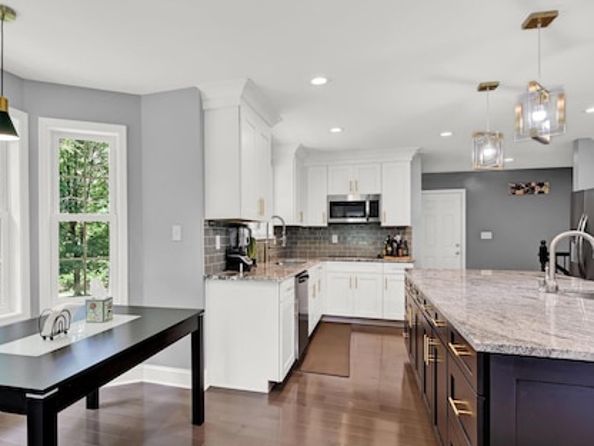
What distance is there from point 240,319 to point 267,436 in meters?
0.94

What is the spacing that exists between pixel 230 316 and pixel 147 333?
1.26 meters

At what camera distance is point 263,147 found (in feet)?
12.3

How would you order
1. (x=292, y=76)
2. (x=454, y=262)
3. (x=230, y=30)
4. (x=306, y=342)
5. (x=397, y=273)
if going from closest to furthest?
(x=230, y=30) < (x=292, y=76) < (x=306, y=342) < (x=397, y=273) < (x=454, y=262)

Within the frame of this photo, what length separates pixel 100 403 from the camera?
8.71 feet

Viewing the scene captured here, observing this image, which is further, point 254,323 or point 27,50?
point 254,323

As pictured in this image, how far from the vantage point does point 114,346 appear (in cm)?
163

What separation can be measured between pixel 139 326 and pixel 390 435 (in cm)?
166

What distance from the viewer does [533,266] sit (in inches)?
288

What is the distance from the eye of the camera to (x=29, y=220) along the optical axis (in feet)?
8.96

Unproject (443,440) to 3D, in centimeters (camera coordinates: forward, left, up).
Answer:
(203, -71, -108)

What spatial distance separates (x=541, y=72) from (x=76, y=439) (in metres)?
3.97

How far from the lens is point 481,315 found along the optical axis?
181 cm

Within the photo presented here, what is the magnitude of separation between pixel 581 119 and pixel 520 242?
3372mm

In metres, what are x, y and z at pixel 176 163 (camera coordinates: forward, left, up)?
(3.12, 0.99, 0.48)

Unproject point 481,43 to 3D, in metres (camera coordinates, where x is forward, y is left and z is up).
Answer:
(2.60, -1.09, 1.08)

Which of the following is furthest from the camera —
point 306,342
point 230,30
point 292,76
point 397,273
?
point 397,273

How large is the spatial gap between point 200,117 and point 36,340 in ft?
6.72

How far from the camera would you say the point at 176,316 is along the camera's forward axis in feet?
7.59

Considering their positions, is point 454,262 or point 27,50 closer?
point 27,50

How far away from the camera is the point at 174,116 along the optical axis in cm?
313

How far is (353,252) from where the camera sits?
20.2 feet

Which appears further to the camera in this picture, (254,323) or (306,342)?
(306,342)
